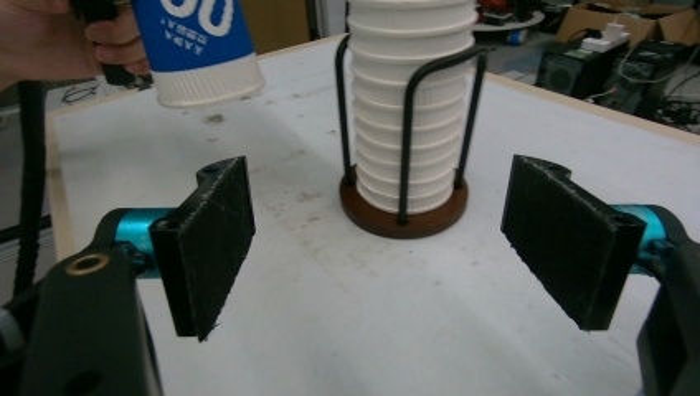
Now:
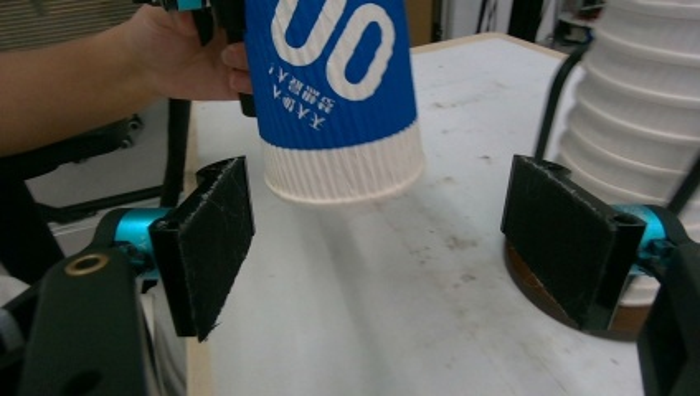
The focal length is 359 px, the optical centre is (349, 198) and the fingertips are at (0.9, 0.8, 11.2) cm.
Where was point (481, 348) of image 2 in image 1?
[319, 263]
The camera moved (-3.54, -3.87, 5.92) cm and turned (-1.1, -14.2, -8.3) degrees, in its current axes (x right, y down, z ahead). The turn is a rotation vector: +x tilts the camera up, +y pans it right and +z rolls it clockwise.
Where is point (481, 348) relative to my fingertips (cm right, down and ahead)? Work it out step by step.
In image 1: (319, 263)
Lens distortion: small
Without the rotation = (319, 263) rotated by (1.1, 14.2, 8.3) degrees = (400, 258)
Disparity in y = 258 - 348 = -90 px
Pixels from centre = 258 - 198 = 60 px
Depth = (focal length * move down - pixels from centre * move ahead) / disparity = (359 * (-3.87) - 60 * 5.92) / (-90) = (-1389.33 - 355.2) / (-90) = -1744.53 / (-90) = 19.4 cm
Right of the camera: about 7.2 cm
Down from the camera: about 8.2 cm
Offset = (right, down, depth) - fingertips = (7.2, 8.2, 19.4) - (0.9, 0.8, 11.2) = (6.3, 7.4, 8.2) cm
Between the fingers? no
